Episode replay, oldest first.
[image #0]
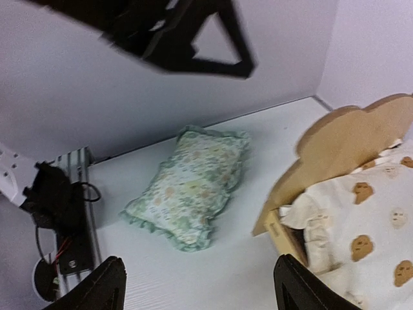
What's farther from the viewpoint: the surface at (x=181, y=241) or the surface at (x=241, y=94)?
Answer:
The surface at (x=241, y=94)
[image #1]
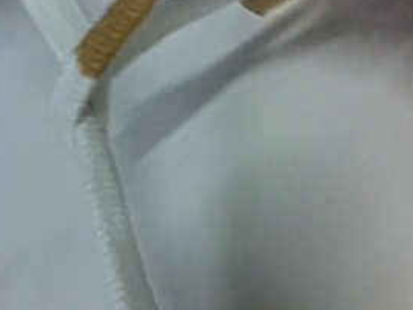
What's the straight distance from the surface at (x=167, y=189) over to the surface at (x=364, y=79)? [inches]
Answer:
2.9 inches
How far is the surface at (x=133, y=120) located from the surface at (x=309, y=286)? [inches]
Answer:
2.6 inches
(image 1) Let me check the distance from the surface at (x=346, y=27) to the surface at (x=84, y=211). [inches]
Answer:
4.3 inches
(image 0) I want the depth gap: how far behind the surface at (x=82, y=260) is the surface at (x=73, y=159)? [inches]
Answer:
6.5 inches
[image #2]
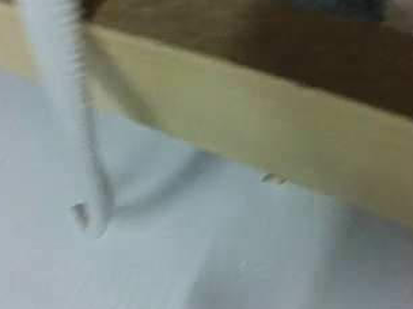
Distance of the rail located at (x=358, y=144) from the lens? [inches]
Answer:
1.9 inches
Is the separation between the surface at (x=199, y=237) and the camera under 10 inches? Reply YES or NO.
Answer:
YES
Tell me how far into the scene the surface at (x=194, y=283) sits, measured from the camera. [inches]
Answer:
5.8 inches
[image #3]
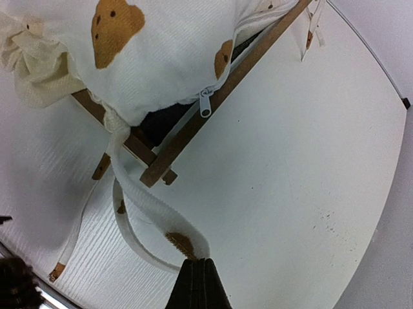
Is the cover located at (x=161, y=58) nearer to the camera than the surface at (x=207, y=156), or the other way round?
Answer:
The cover located at (x=161, y=58)
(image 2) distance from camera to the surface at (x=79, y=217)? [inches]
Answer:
6.5 inches
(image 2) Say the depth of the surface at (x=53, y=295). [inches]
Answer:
6.4 inches
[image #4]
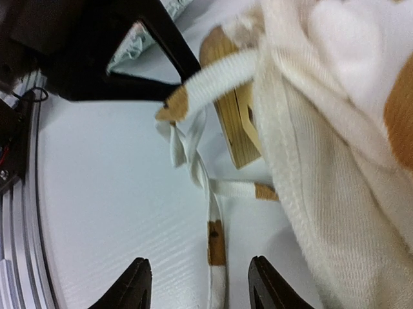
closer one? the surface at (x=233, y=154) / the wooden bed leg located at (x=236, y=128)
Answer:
The wooden bed leg located at (x=236, y=128)
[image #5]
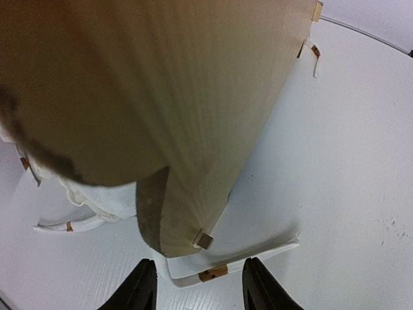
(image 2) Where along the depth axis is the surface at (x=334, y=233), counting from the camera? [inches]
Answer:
5.4 inches
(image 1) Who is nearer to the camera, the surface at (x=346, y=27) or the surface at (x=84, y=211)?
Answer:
The surface at (x=84, y=211)
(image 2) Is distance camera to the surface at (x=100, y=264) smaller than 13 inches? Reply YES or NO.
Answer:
YES
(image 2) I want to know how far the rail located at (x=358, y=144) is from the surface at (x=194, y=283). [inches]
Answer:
4.2 inches
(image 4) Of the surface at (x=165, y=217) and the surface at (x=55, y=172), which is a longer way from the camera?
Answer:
The surface at (x=55, y=172)
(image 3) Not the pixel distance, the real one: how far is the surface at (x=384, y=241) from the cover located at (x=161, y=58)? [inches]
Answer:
19.9 inches
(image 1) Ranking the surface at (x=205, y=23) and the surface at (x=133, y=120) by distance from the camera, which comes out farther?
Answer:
The surface at (x=205, y=23)
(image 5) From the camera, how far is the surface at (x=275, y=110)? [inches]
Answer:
11.3 inches
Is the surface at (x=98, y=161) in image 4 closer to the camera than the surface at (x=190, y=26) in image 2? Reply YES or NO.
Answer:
NO
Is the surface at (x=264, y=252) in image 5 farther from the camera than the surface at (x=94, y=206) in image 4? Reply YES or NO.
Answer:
YES
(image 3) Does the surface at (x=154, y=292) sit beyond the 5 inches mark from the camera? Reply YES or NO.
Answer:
YES
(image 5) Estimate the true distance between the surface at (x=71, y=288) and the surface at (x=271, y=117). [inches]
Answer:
13.3 inches
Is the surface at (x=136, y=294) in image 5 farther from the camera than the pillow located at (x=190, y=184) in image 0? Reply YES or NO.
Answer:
NO
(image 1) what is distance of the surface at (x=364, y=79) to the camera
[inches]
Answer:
6.4 inches
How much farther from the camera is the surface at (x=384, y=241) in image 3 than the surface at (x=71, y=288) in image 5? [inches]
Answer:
4.7 inches
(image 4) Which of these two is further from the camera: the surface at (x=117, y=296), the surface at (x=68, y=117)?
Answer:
The surface at (x=68, y=117)
